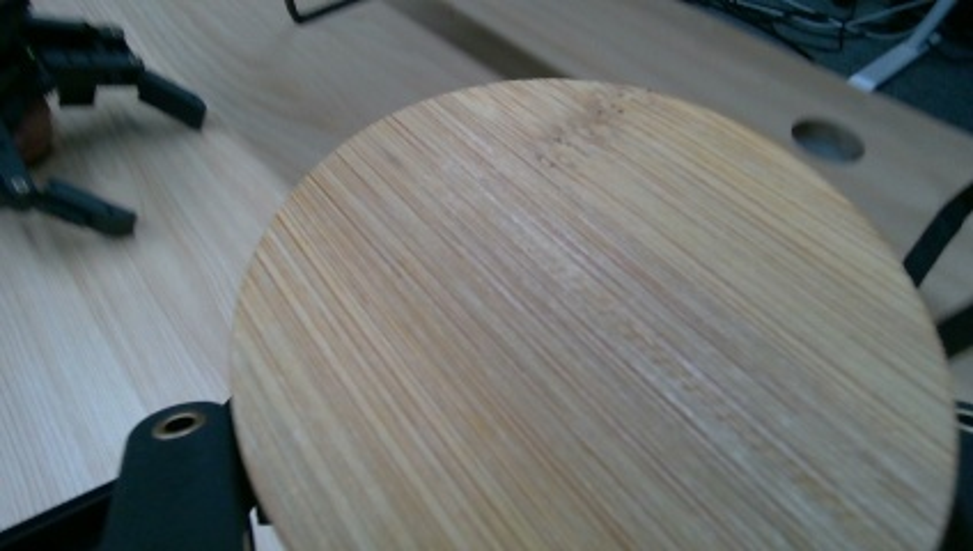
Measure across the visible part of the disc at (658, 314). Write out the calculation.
True size ≈ 9.5 cm
Endpoints: (237, 314), (925, 314)
Apparent size = 925 - 237 = 688 px
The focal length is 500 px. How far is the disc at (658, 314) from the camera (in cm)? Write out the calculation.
Depth = focal length * true size / apparent size = 500 * 9.5 / 688 = 6.9 cm
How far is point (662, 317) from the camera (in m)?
0.068
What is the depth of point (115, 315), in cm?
26.5
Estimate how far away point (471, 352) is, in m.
0.067
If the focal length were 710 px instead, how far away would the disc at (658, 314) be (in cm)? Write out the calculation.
Depth = focal length * true size / apparent size = 710 * 9.5 / 688 = 9.8 cm
